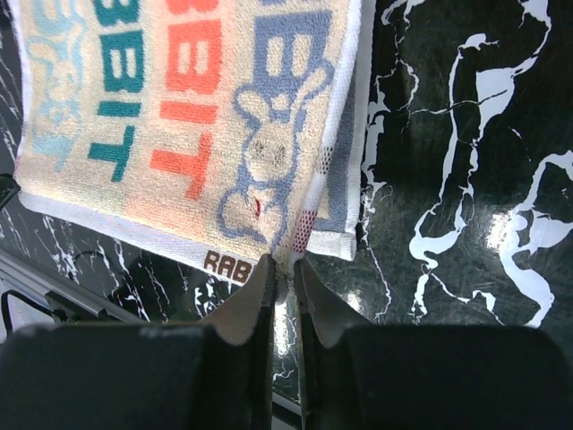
1. Tell me how far into the scene the spot at pixel [370, 405] sits, measured from the camera. Use mm.
About 34 mm
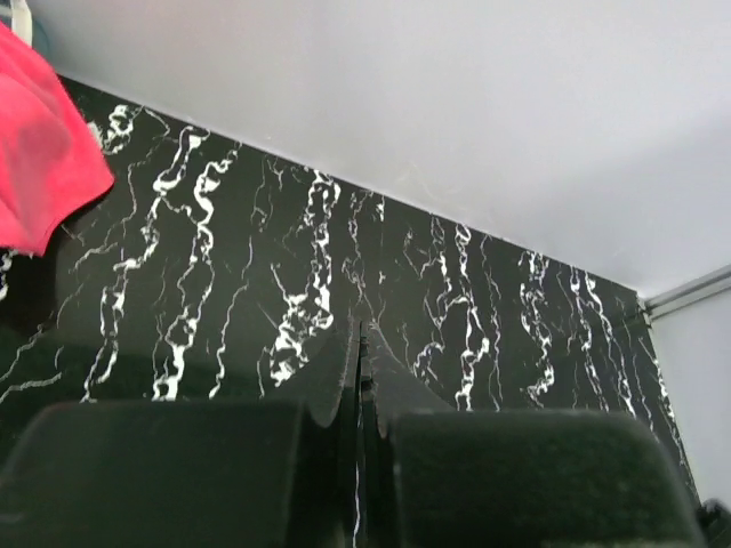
2. Tell me how far into the scene the spot at pixel [600, 464] sits, measured from the camera. Use mm.
About 32 mm
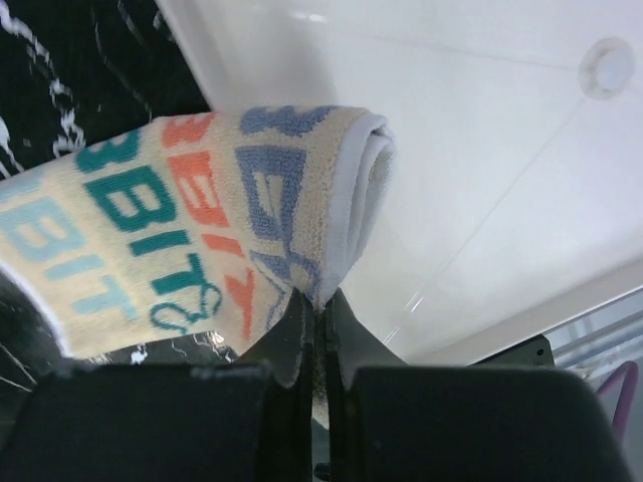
3. Tell me how far into the scene the spot at pixel [332, 332] sits, measured from the camera. Use mm.
About 98 mm
